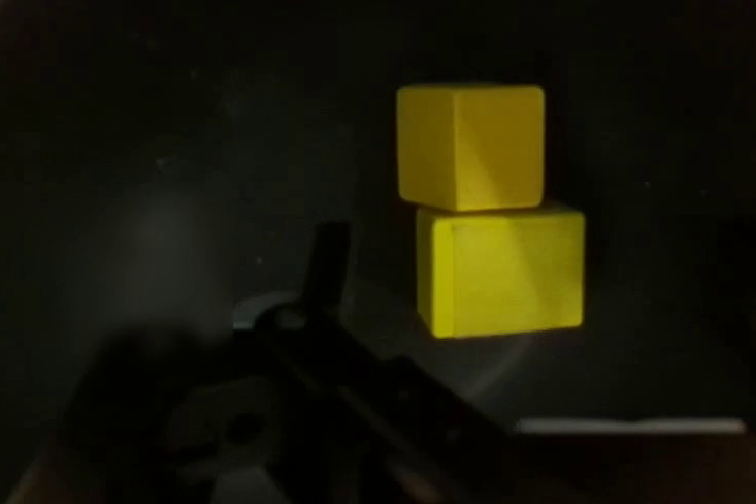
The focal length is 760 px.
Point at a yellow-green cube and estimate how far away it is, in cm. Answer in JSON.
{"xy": [497, 258], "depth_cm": 17.0}
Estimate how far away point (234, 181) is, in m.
0.176
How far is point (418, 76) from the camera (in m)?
0.180
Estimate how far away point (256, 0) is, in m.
0.152
